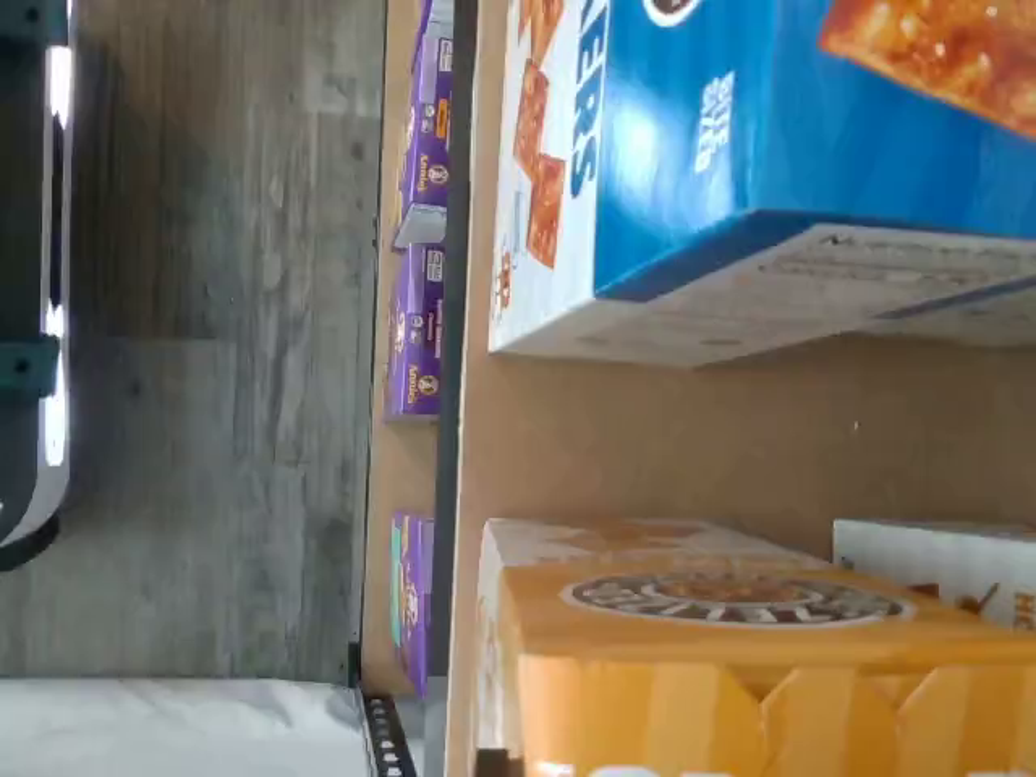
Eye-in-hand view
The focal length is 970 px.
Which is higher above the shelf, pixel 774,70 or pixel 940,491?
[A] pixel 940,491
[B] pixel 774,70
[B]
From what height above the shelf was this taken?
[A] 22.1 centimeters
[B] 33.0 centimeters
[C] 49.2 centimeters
[B]
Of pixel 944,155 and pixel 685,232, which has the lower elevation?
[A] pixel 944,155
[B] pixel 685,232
[B]
